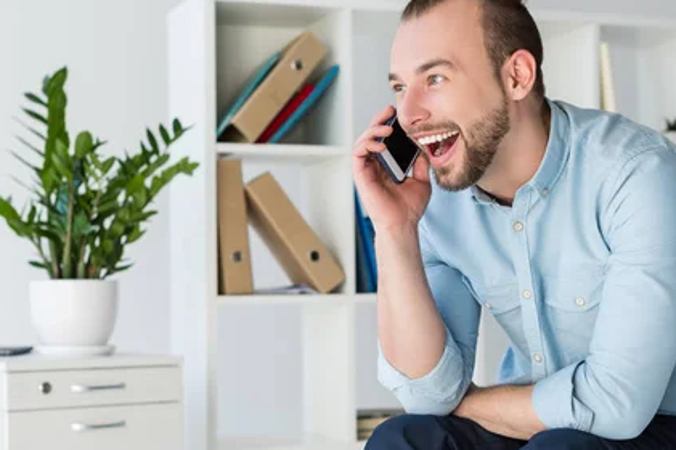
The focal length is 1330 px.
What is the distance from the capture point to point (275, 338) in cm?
410

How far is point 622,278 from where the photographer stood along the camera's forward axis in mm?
1849

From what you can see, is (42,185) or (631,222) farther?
(42,185)

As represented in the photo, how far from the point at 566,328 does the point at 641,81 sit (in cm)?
272

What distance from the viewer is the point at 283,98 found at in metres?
3.17

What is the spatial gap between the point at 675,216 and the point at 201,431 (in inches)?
61.5

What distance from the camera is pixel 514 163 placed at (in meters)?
2.01

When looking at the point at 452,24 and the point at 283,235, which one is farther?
the point at 283,235

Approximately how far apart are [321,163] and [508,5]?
1.37 meters

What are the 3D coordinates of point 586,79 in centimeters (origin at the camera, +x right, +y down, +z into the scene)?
(64, -38, 344)

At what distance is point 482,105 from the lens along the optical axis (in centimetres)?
199

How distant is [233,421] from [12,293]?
0.78 meters

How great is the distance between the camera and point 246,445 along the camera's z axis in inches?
123

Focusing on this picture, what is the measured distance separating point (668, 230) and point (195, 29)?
1.61m

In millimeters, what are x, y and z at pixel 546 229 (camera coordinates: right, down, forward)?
(312, 6, 1987)

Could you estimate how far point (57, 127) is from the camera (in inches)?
118

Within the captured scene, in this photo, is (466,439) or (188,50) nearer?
(466,439)

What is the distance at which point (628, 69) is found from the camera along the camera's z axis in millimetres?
4555

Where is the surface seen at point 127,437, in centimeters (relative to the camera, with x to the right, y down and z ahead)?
(-45, 46, 286)

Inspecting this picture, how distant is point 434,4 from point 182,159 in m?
1.11

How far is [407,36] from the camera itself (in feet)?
6.55
